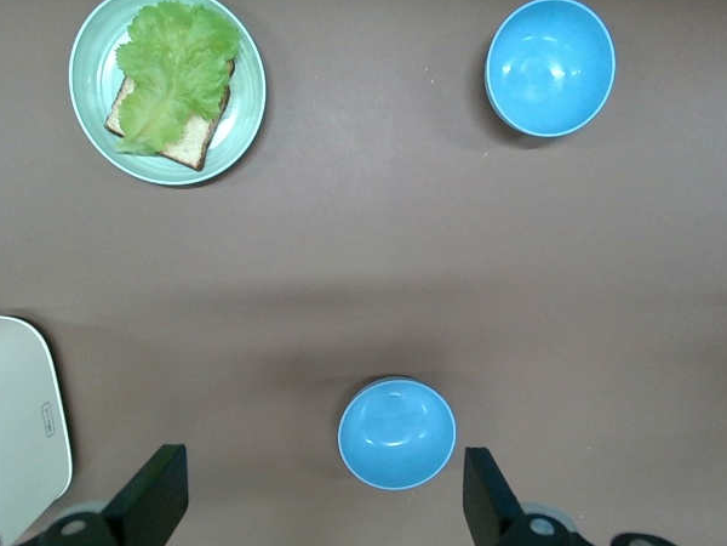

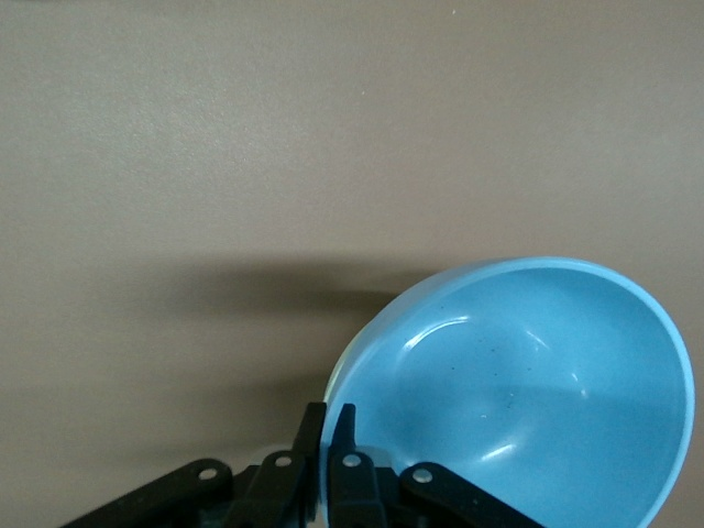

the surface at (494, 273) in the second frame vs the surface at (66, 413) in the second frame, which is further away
The surface at (66, 413) in the second frame.
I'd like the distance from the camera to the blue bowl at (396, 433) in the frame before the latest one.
57.4 cm.
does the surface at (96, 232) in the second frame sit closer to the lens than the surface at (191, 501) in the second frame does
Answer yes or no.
No.
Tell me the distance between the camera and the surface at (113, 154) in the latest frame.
19.8 cm.
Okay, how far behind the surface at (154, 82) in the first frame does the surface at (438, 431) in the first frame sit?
8.5 cm.
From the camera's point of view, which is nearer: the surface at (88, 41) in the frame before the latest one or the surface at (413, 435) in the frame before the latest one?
The surface at (88, 41) in the frame before the latest one.
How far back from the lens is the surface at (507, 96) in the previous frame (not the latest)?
52.1 cm.
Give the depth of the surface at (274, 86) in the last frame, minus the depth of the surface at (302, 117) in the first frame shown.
-30.7 cm.
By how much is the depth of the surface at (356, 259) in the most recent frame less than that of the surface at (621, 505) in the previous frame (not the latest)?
39.3 cm.
